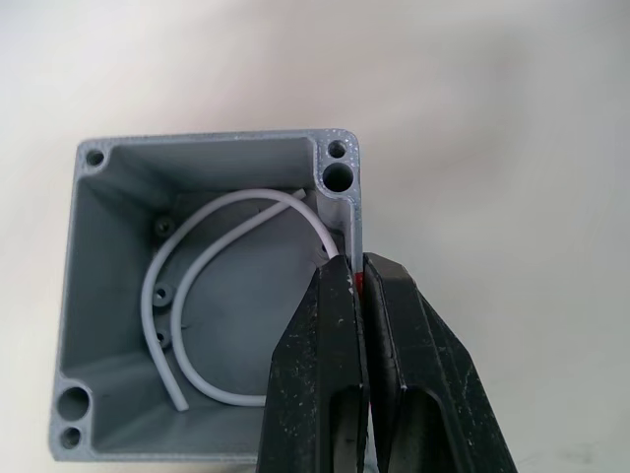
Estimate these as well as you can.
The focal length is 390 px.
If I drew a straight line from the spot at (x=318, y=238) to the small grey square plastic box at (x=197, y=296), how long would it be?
4.2 centimetres.

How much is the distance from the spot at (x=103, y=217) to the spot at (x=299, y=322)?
6.5 centimetres.

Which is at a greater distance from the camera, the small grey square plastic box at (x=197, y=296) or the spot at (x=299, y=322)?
The small grey square plastic box at (x=197, y=296).

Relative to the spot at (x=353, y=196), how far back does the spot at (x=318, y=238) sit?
3.2 centimetres.

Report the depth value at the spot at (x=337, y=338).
6.5 centimetres.

